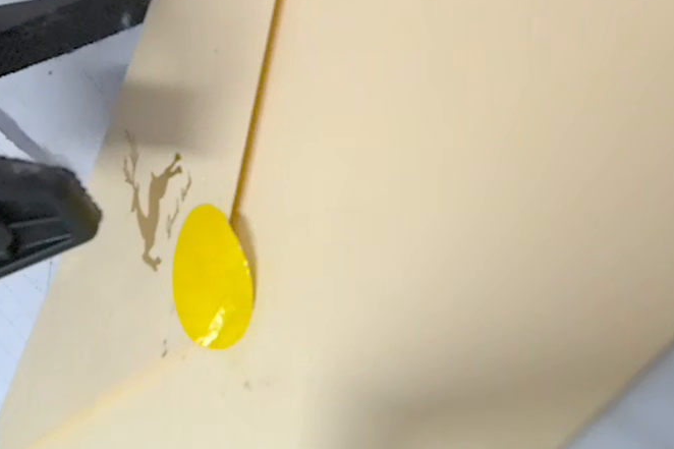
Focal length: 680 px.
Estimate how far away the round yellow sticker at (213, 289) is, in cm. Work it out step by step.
True span ≈ 2.6 cm
Endpoints: (213, 206), (213, 349)
Apparent span = 349 − 206 = 143 px
Depth = focal length × true span ÷ apparent span = 680 × 2.6 ÷ 143 = 12.4 cm
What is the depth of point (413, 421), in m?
0.10
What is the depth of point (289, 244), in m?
0.11
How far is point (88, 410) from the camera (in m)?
0.17
